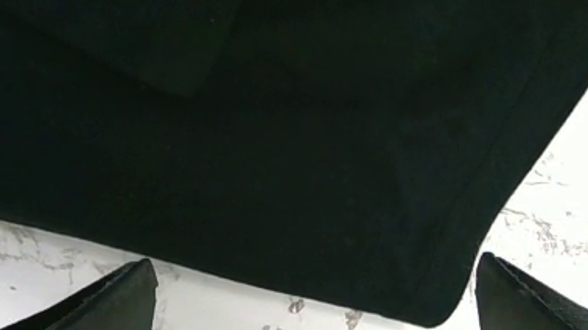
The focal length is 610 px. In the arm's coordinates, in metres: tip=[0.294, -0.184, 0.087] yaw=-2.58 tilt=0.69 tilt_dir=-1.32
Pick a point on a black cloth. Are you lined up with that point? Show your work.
Black cloth: at (274, 55)
Spot straight below the gripper: (265, 202)
Error right in the image ~ 0.004 m
Error up in the image ~ 0.052 m
Image right, in the arm's axes = (cos(yaw), sin(yaw)) = (cos(-2.58), sin(-2.58)) = (-0.846, -0.533)
Image up, in the arm's axes = (-sin(yaw), cos(yaw)) = (0.533, -0.846)
Move = error right * image right + error up * image up = 0.004 * (-0.846, -0.533) + 0.052 * (0.533, -0.846) = (0.024, -0.046) m
Target = tip + move = (0.294, -0.184) + (0.024, -0.046) = (0.318, -0.230) m
Length of the move = sqrt(0.024**2 + (-0.046)**2) = 0.052 m
Lined up (within 0.02 m)? 0.052 >= 0.02, so no
